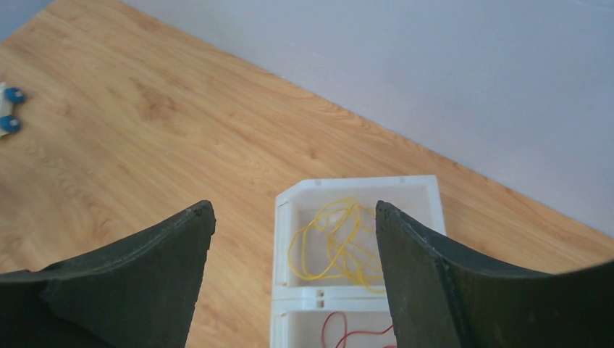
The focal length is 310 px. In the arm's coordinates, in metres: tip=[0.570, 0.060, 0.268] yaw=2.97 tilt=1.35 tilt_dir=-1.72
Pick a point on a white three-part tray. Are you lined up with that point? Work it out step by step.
White three-part tray: at (305, 300)
Where the gripper would land if it went straight down: (317, 280)
Error right in the picture ≈ -0.008 m
Error up in the picture ≈ -0.027 m
Picture right, in the arm's axes = (cos(yaw), sin(yaw)) = (cos(2.97), sin(2.97)) = (-0.985, 0.171)
Picture up, in the arm's axes = (-sin(yaw), cos(yaw)) = (-0.171, -0.985)
Move = error right × picture right + error up × picture up = -0.008 × (-0.985, 0.171) + (-0.027) × (-0.171, -0.985) = (0.012, 0.025) m
New position = tip + move = (0.570, 0.060) + (0.012, 0.025) = (0.582, 0.085) m
Length of the move = √(0.012² + 0.025²) = 0.028 m
Lined up (within 0.02 m)? 0.028 ≥ 0.02, so no
